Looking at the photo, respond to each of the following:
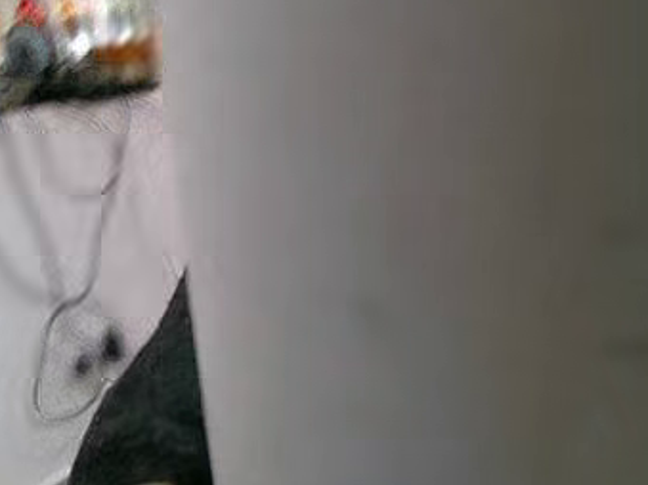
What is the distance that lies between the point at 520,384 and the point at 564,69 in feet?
0.074

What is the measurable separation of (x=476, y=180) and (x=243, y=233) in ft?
0.060

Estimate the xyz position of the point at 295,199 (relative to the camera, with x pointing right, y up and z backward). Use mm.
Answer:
(-2, 3, -53)

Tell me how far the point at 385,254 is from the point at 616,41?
0.020 m

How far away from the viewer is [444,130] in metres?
0.047

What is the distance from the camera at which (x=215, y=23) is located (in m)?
0.051

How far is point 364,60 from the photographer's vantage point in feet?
0.153

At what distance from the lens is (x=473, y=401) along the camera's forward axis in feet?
0.183

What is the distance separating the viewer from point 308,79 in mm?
49

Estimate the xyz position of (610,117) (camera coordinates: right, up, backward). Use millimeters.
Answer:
(17, 7, -44)

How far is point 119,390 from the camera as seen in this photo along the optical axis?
0.081 m

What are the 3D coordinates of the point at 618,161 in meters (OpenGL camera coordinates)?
(0.018, 0.005, -0.045)

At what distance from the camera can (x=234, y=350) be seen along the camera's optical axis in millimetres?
64

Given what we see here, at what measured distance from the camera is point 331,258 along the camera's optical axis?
0.177ft

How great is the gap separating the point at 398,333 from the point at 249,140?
17mm

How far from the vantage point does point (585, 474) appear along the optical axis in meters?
0.057
